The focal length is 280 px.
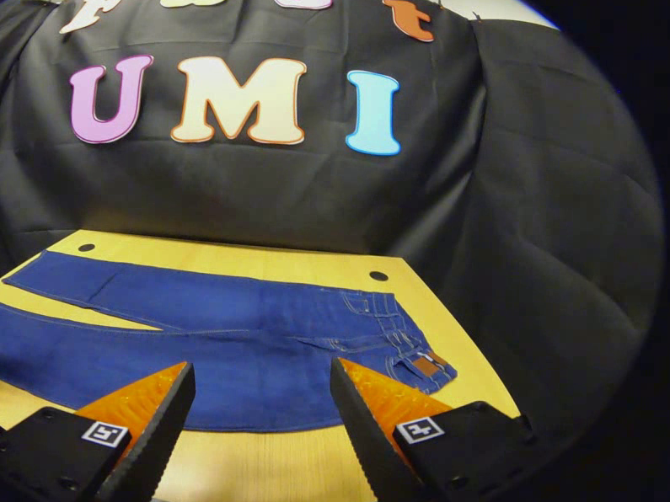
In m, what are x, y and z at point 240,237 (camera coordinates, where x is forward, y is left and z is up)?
(0.738, 0.268, 0.043)

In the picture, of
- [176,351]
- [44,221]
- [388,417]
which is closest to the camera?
[388,417]

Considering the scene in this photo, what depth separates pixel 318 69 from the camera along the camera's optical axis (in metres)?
0.573

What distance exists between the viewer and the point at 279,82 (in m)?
0.564

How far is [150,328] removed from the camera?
1.171 feet

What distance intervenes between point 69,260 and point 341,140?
0.813 metres

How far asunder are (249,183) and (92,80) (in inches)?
25.22

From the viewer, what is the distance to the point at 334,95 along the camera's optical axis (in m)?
0.615

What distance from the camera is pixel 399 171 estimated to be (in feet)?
2.448

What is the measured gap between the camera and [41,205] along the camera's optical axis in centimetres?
47.3

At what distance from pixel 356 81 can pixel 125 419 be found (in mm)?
827

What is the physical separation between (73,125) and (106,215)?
36.2 centimetres

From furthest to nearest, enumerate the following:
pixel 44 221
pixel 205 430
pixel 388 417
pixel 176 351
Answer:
1. pixel 44 221
2. pixel 176 351
3. pixel 205 430
4. pixel 388 417

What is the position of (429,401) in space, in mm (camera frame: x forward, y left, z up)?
(104, -50, -78)

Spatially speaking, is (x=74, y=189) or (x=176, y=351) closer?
(x=176, y=351)

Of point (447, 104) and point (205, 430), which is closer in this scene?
point (205, 430)

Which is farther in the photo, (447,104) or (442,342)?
(447,104)

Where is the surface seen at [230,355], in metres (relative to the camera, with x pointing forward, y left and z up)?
(0.361, 0.150, -0.183)

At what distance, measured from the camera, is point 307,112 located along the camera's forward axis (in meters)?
0.620

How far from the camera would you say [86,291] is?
366 mm

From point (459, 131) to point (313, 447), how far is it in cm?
94.5

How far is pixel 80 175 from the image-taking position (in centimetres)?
50.4

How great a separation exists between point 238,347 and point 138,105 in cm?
73.5
